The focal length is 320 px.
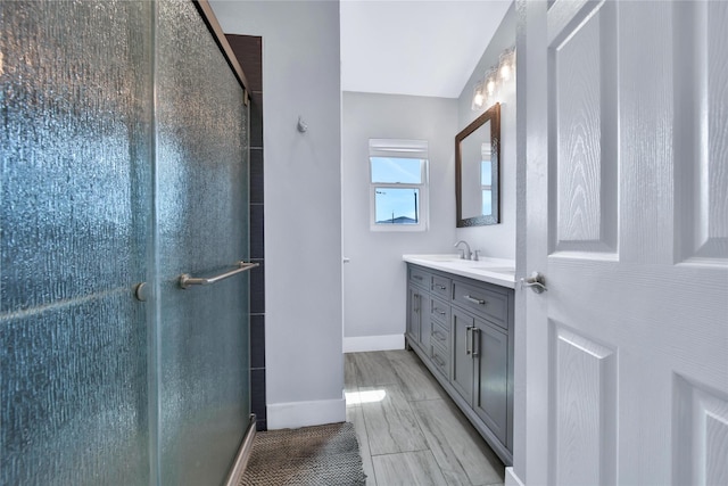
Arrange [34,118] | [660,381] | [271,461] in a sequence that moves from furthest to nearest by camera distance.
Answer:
1. [271,461]
2. [660,381]
3. [34,118]

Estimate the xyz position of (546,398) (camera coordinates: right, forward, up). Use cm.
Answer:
(50, 87, -43)

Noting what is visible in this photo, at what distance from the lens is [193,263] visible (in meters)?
0.99

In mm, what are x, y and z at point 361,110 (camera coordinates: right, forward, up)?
(-27, 2955, 1237)

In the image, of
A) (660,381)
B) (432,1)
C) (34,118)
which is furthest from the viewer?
(432,1)

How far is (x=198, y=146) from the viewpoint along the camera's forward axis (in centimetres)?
104

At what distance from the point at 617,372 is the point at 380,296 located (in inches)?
94.4

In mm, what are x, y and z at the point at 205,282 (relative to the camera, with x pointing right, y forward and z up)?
(-472, 938, -118)

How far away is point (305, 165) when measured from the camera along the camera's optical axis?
1753 mm

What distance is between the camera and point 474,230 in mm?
2744

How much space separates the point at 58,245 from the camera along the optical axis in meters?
0.50

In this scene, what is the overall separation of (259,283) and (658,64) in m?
1.69

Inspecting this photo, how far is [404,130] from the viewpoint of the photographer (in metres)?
3.01

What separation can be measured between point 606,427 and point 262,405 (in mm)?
1576

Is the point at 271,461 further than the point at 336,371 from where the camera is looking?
No

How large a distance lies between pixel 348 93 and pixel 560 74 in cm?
240

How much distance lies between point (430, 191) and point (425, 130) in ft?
1.93

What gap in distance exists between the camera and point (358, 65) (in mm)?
2707

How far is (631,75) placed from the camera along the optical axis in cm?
62

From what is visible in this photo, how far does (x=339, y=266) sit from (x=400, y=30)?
6.28ft

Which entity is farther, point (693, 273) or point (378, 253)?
point (378, 253)

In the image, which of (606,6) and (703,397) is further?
(606,6)

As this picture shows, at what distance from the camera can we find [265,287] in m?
1.74
